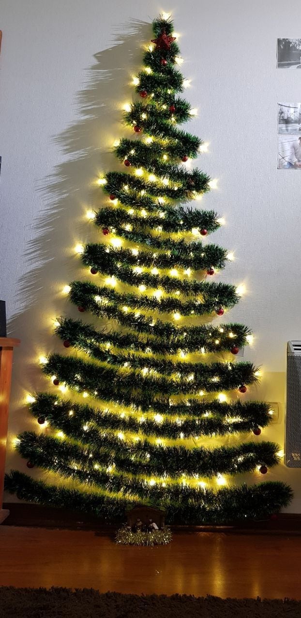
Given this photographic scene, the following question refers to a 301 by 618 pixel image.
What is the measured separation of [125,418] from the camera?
89.3 inches

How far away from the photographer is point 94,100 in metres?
2.41

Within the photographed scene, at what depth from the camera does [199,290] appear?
231 centimetres

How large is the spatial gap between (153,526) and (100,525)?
0.30m

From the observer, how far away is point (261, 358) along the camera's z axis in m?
2.33

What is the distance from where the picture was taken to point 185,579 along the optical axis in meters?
1.74

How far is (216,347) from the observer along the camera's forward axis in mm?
2287

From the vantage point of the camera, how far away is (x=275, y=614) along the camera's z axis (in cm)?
151

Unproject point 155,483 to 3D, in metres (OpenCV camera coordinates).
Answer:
(0.02, 0.84, 2.23)

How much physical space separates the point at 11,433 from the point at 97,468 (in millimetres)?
469

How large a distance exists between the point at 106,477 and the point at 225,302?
102cm

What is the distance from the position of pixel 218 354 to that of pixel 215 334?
11 centimetres

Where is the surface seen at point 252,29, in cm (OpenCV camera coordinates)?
(52, -143, 239)

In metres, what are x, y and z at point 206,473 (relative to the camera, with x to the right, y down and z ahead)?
(0.27, 0.79, 2.23)

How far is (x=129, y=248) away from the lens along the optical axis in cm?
235

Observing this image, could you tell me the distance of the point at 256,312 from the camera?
2344 mm

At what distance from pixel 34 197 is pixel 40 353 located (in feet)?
2.64

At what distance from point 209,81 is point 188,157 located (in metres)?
0.42
